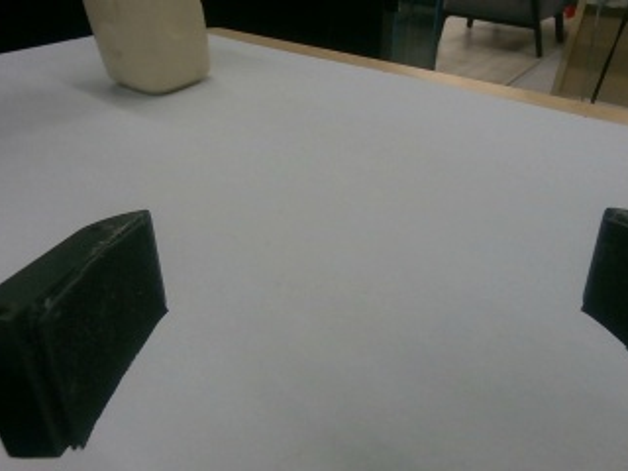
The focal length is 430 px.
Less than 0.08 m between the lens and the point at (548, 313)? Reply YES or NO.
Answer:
NO.
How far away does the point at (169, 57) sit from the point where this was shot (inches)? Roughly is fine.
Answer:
From the viewpoint of this photo, the point at (169, 57) is 15 in away.
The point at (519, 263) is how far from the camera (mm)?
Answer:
The point at (519, 263) lies at roughly 206 mm from the camera.
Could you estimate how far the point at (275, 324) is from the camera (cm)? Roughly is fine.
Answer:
From where the picture was taken, the point at (275, 324) is about 18 cm away.
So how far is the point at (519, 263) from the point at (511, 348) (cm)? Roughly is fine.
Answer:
Measured in 3D, the distance from the point at (519, 263) to the point at (511, 348) is 6 cm.
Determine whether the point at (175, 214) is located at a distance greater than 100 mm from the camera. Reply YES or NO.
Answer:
YES.
